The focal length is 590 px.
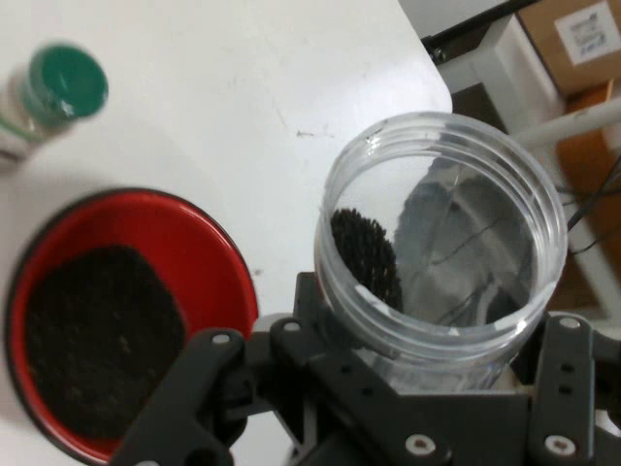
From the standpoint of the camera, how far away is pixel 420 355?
0.475ft

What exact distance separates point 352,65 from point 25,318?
0.409m

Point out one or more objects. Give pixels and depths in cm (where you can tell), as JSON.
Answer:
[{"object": "green-capped bottle", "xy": [58, 87], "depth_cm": 27.0}, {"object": "clear jar", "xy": [442, 242]}]

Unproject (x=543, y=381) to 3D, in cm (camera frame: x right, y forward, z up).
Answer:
(4.6, 11.8, -3.0)

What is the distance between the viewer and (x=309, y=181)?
52.7cm

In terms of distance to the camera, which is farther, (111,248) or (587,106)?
(587,106)

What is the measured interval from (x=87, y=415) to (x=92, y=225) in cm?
10.7

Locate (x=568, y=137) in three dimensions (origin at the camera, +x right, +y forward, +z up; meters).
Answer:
(0.449, 1.036, 0.166)

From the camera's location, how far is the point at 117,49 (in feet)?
1.360

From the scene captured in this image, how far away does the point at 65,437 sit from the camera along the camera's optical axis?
11.26 inches

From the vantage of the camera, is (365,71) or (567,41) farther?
(567,41)

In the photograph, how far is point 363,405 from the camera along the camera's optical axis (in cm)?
10.5

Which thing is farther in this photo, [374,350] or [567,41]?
[567,41]

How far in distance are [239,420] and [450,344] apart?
0.177ft

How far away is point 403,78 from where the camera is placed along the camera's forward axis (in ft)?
2.193

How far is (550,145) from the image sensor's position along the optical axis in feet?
3.703

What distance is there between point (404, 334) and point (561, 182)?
1.129 metres

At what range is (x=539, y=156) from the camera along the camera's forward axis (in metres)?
1.147
